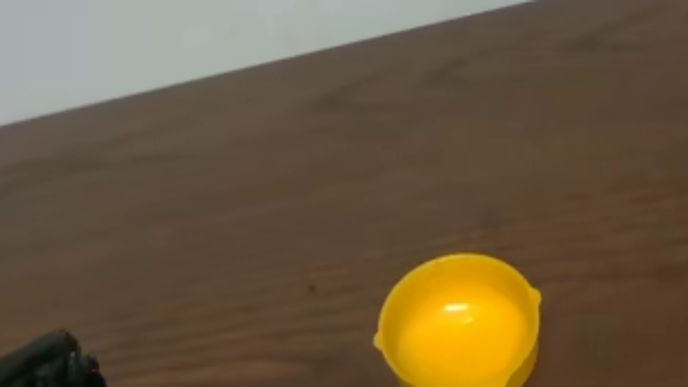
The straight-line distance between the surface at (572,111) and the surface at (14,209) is 0.38 metres.
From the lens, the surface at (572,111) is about 0.44 metres away.
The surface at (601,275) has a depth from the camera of 0.32 metres.
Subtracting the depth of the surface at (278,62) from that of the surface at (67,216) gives -0.12 metres.
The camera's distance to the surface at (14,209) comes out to 0.53 metres.
